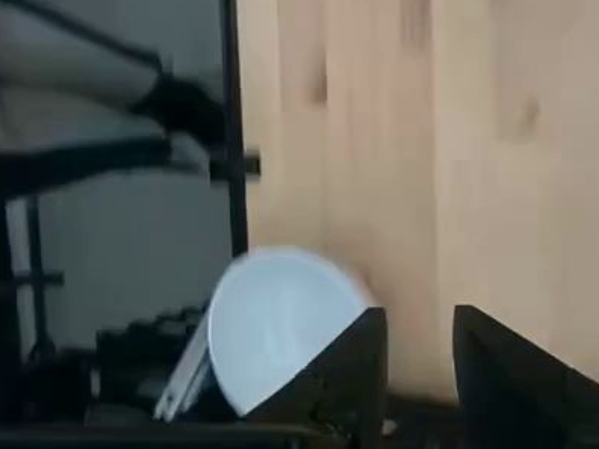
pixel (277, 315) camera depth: 41.1 cm.
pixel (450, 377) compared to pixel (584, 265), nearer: Pixel (584, 265).
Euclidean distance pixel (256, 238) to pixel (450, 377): 21.6 cm.
